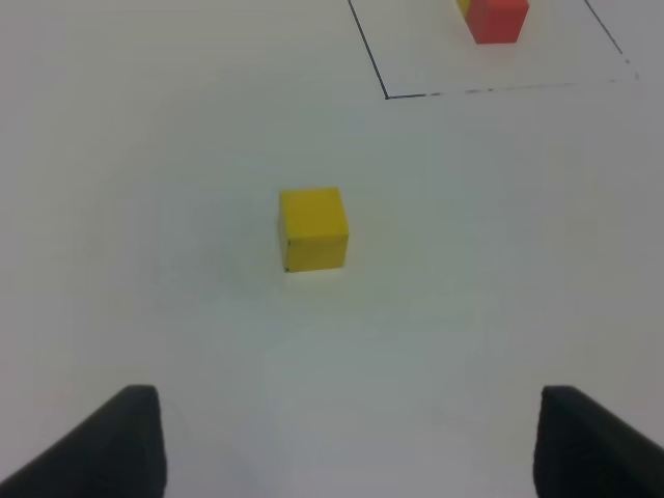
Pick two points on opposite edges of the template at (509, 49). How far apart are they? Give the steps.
Actual size ≈ 24.0 cm
Endpoints: (366, 49), (620, 49)
Apparent size = 620 - 366 = 254 px
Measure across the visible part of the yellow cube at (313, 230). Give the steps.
Actual size ≈ 5.5 cm
Endpoints: (310, 188), (317, 270)
Apparent size = sqrt((317 - 310)^2 + (270 - 188)^2) = 82 px
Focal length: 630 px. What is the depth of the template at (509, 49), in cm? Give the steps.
Depth = focal length * actual size / apparent size = 630 * 24.0 / 254 = 59.5 cm
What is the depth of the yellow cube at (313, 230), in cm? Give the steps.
Depth = focal length * actual size / apparent size = 630 * 5.5 / 82 = 42.3 cm
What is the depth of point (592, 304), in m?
0.424
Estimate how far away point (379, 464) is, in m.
0.354
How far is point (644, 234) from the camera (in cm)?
46.2
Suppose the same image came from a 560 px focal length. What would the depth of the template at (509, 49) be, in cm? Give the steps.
Depth = focal length * actual size / apparent size = 560 * 24.0 / 254 = 52.9 cm
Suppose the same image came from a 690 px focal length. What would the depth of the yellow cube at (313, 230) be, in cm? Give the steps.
Depth = focal length * actual size / apparent size = 690 * 5.5 / 82 = 46.3 cm
